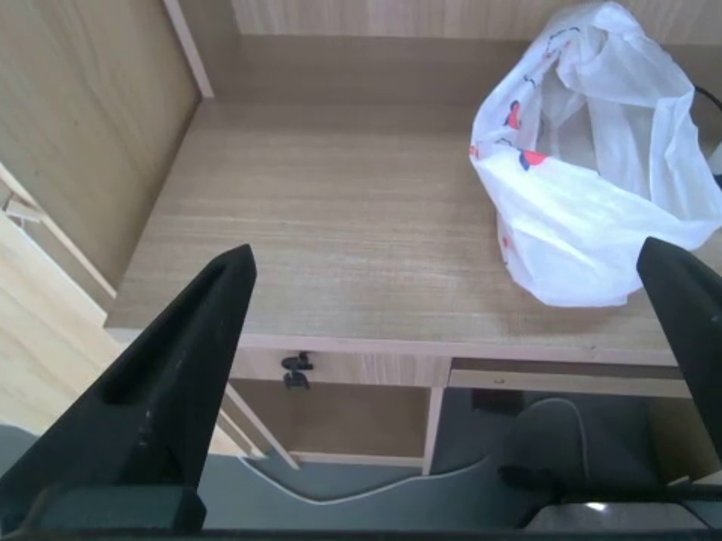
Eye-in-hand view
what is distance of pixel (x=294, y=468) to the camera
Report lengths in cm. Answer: It's roughly 107.5 centimeters from the lens.
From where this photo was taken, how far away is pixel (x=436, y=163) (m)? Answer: Around 0.564 meters.
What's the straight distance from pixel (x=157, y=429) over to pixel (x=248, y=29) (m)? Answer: Around 0.738 meters, point to point.
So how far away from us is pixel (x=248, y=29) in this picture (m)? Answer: Estimated at 0.717 meters.
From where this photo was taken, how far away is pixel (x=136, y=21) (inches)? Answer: Looks like 20.7 inches.
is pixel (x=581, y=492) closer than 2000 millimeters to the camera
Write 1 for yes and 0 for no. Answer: 1
